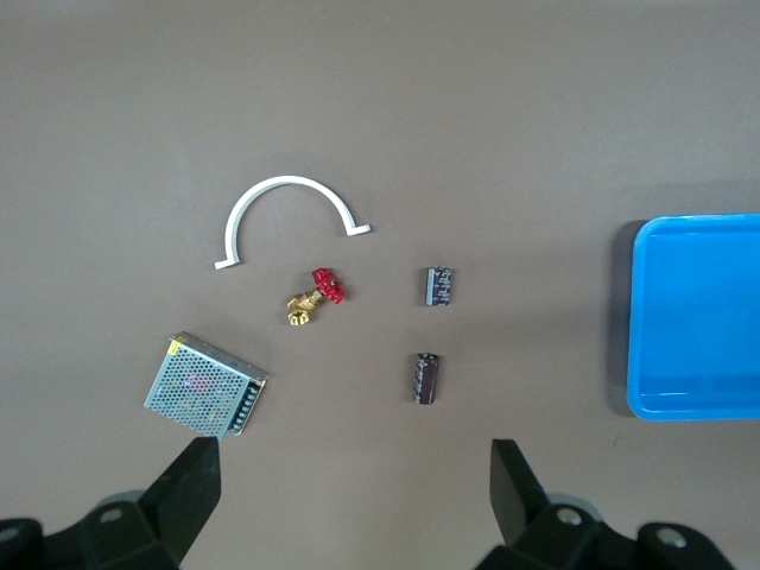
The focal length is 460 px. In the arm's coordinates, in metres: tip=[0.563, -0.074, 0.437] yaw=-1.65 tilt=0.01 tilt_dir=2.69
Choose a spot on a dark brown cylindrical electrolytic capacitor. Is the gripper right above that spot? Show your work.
Dark brown cylindrical electrolytic capacitor: pixel (425, 377)
Where the gripper would land: (378, 303)
Error right in the picture ≈ 0.060 m
Error up in the picture ≈ -0.093 m
Picture right, in the arm's axes = (cos(yaw), sin(yaw)) = (cos(-1.65), sin(-1.65)) = (-0.079, -0.997)
Picture up, in the arm's axes = (-sin(yaw), cos(yaw)) = (0.997, -0.079)
Move = error right × picture right + error up × picture up = 0.060 × (-0.079, -0.997) + (-0.093) × (0.997, -0.079) = (-0.097, -0.052) m
Target = tip + move = (0.563, -0.074) + (-0.097, -0.052) = (0.466, -0.126) m
Length of the move = √((-0.097)² + (-0.052)²) = 0.110 m
Lined up (within 0.02 m)? 0.110 ≥ 0.02, so no
